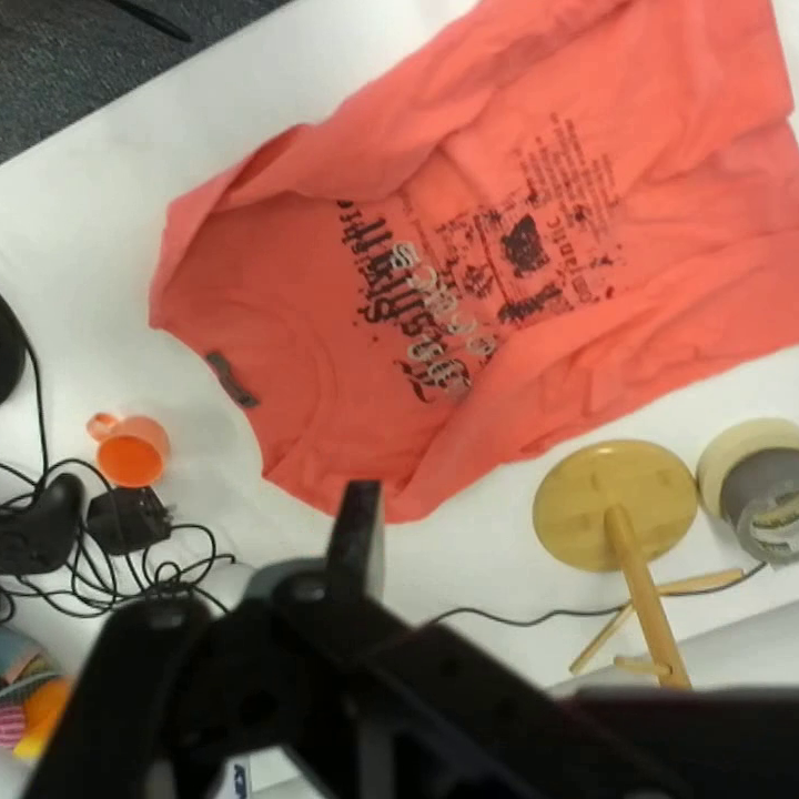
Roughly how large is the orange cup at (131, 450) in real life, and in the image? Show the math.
Actual span ≈ 6.1 cm
Opposite edges: (97, 449), (168, 453)
Span in pixels = sqrt((168 - 97)^2 + (453 - 449)^2) = 71 px
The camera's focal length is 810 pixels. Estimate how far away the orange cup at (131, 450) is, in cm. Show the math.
Depth = focal length * actual span / span in pixels = 810 * 6.1 / 71 = 69.6 cm
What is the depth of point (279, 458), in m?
0.773
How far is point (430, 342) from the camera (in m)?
0.719
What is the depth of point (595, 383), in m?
0.729
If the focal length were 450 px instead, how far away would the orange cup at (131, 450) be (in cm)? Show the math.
Depth = focal length * actual span / span in pixels = 450 * 6.1 / 71 = 38.7 cm
